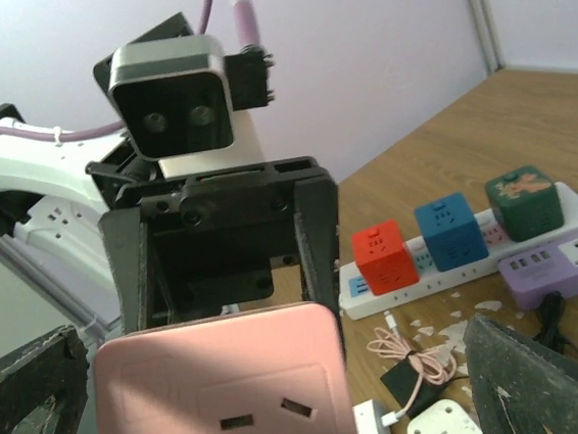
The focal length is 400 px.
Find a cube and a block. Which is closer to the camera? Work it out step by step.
Cube: pixel (383, 260), depth ≈ 45.8 cm
Block: pixel (524, 199), depth ≈ 41.2 cm
Depths: 41.2 < 45.8
Closer to the camera: block
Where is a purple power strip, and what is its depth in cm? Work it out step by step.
Pixel: (565, 266)
Opposite edges: (548, 244), (565, 297)
Size in the image = √((565 − 548)² + (297 − 244)²) = 56 px
True size ≈ 5.7 cm
Depth = focal length × true size / size in the image = 400 × 5.7 / 56 = 40.7 cm
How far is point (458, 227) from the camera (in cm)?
43.1
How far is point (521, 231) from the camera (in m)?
0.433
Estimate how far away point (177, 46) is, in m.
0.144
